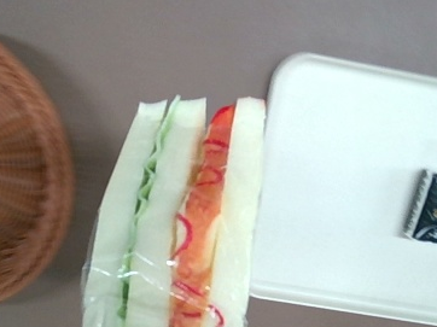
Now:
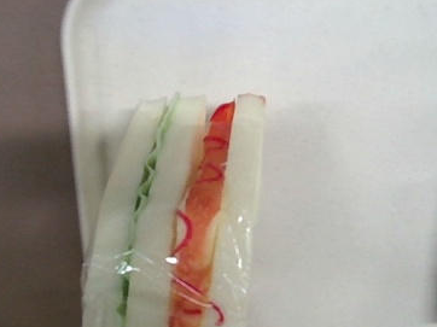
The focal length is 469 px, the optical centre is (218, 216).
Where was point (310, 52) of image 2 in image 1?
[367, 102]
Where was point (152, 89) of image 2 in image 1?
[298, 105]
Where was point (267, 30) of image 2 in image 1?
[351, 90]
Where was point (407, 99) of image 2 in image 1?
[403, 130]
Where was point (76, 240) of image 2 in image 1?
hidden
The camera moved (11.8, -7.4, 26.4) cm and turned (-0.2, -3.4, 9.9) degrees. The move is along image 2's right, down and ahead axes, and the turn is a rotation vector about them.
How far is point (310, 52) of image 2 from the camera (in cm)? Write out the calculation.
Match in image 1: (367, 102)
Lens distortion: small
Corrected for the turn = (367, 102) rotated by (0.2, 3.4, -9.9) degrees = (376, 71)
Disparity in x = 376 − 310 = 66 px
Pixels from centre = 376 − 218 = 158 px
Depth = (focal length × move right − pixels from centre × move ahead) ÷ disparity = (469 × 11.8 − 158 × 26.4) ÷ 66 = (5534.2 − 4171.2) ÷ 66 = 1363 ÷ 66 = 20.7 cm
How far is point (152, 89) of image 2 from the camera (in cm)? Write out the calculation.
Match in image 1: (298, 105)
Lens distortion: small
Corrected for the turn = (298, 105) rotated by (0.2, 3.4, -9.9) degrees = (306, 87)
Disparity in x = 306 − 152 = 154 px
Pixels from centre = 306 − 218 = 88 px
Depth = (focal length × move right − pixels from centre × move ahead) ÷ disparity = (469 × 11.8 − 88 × 26.4) ÷ 154 = (5534.2 − 2323.2) ÷ 154 = 3211 ÷ 154 = 20.9 cm
